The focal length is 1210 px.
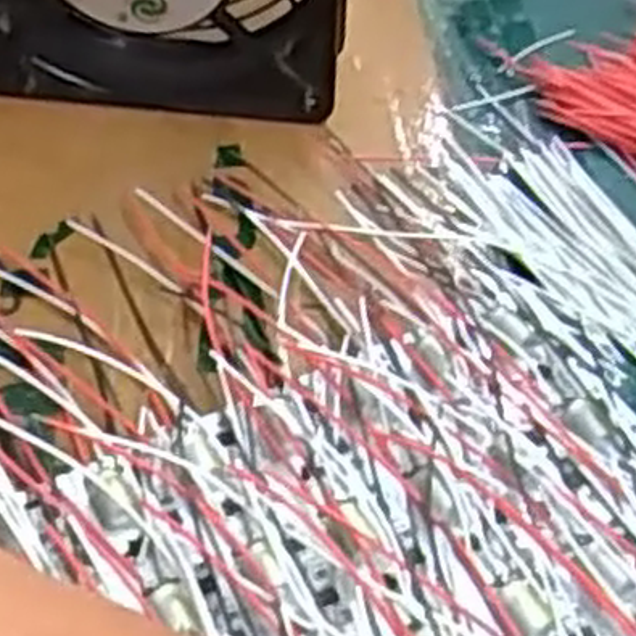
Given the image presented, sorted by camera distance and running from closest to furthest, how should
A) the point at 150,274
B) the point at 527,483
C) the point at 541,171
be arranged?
the point at 527,483 < the point at 150,274 < the point at 541,171

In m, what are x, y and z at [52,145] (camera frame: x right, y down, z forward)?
(-0.084, -0.054, 0.384)

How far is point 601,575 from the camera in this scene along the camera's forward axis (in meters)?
0.27

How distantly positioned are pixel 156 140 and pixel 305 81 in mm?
51

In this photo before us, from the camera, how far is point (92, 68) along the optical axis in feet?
1.29

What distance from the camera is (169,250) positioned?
0.34m

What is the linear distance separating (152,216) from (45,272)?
3.4 centimetres

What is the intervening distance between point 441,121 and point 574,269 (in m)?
0.07

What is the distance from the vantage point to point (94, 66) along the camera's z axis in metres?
0.39

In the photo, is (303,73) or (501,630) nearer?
(501,630)

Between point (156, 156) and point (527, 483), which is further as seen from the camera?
point (156, 156)

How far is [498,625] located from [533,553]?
0.02 m

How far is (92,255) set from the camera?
34.3cm

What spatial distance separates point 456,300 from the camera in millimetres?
325

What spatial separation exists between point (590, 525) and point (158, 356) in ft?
0.39

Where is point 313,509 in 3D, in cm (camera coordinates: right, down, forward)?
(-0.1, 4.5, 28.6)

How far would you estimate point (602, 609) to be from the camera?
26.7 cm

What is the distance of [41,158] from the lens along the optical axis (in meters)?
0.38

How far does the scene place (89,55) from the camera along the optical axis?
39.4cm

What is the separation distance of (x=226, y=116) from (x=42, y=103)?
6.0 cm

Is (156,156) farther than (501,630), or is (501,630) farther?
(156,156)

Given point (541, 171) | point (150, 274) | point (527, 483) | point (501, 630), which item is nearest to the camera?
point (501, 630)

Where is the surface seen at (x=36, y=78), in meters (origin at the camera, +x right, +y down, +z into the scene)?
(-0.090, -0.077, 0.389)
